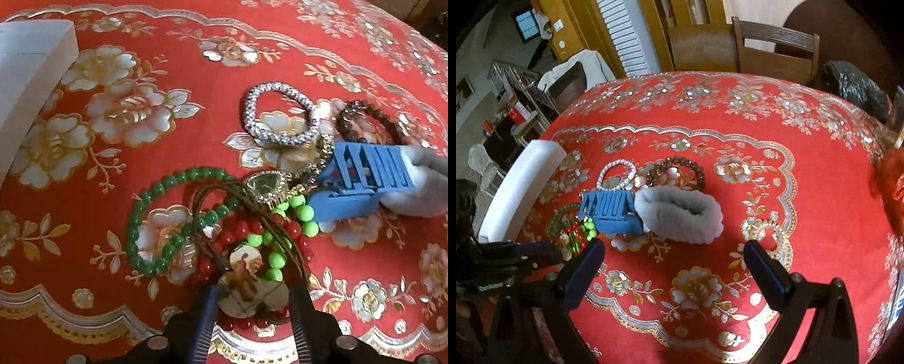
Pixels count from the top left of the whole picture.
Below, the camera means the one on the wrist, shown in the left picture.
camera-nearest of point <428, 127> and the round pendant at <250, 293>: round pendant at <250, 293>
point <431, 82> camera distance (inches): 12
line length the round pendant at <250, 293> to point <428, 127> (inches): 11
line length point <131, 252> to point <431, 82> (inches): 17
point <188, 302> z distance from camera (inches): 5
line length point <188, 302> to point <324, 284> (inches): 3
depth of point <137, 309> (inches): 5
